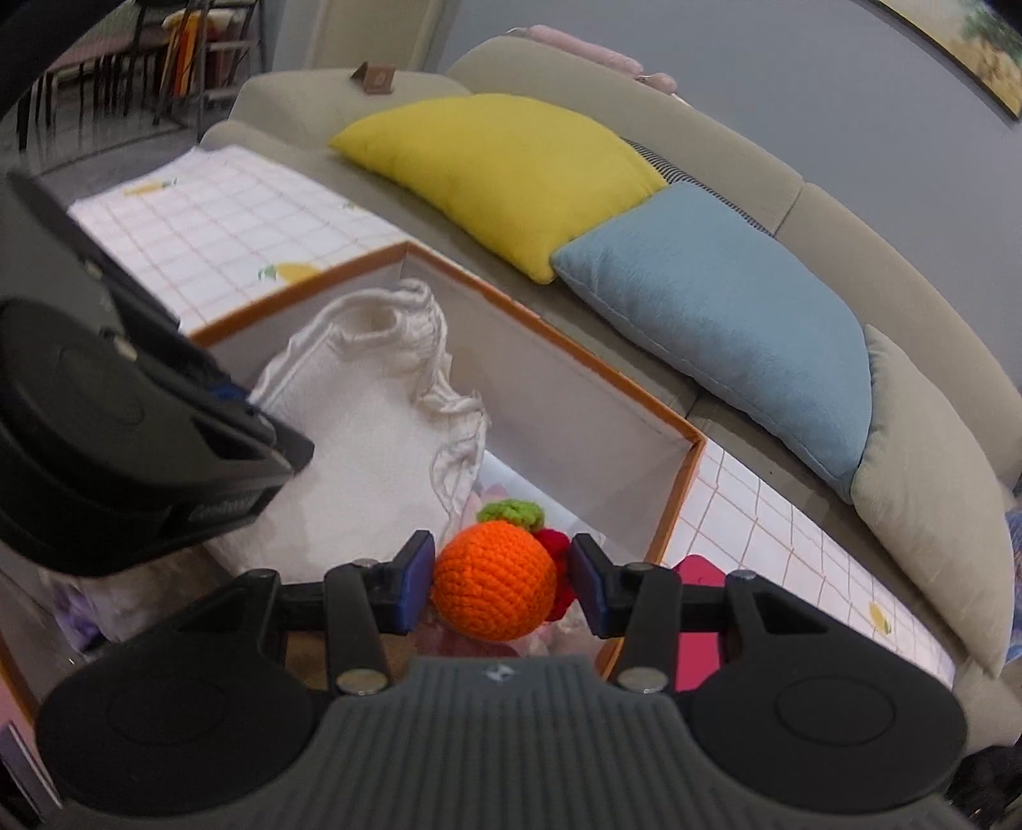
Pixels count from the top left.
> Measure the width of the orange ball @ 495,578 from the image. Round it.
Around 0.04 m across.
> How far is the orange ball @ 495,578 from where the picture was taken? Round it.
About 0.13 m from the camera.
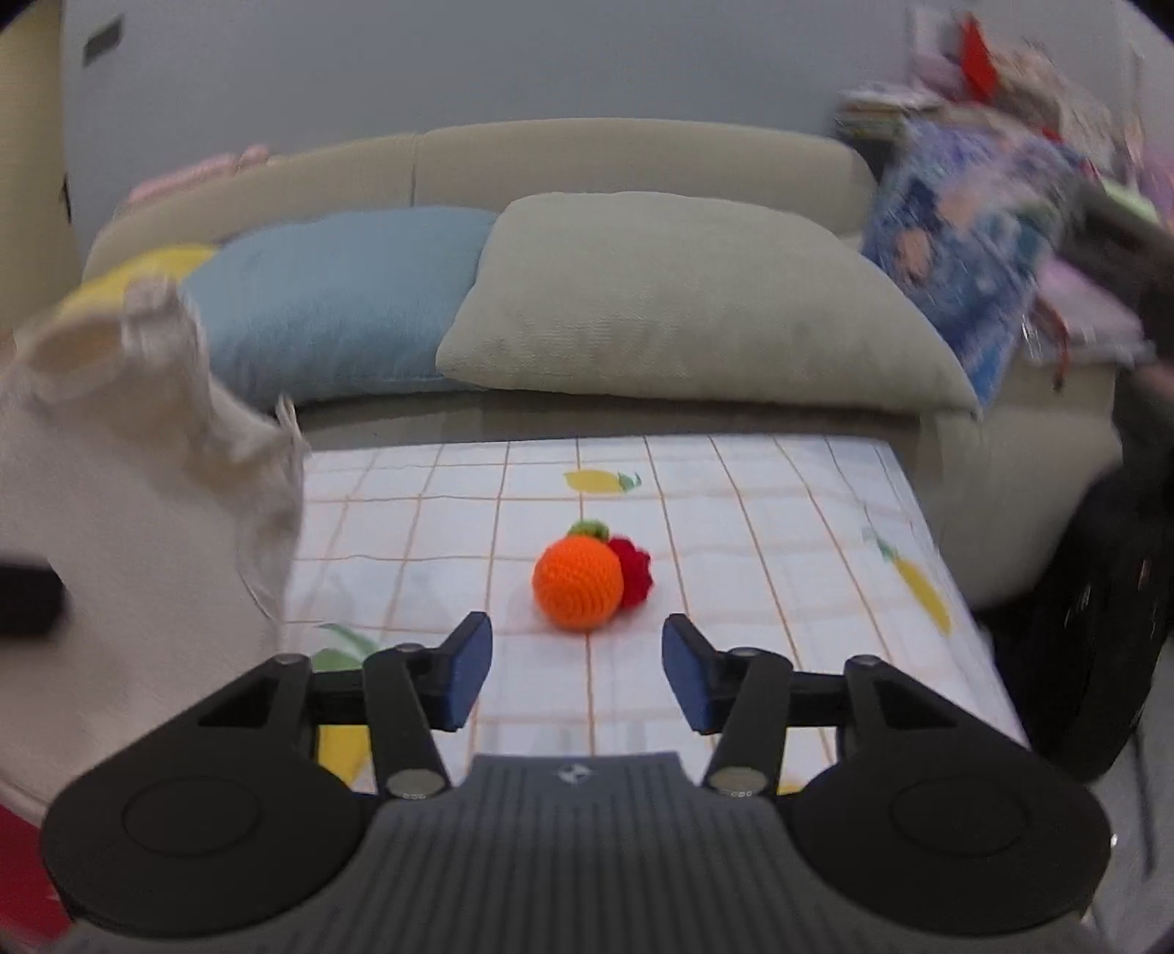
> How far is the orange ball @ 577,581 from where the picture was taken? Round it.
About 0.24 m from the camera.
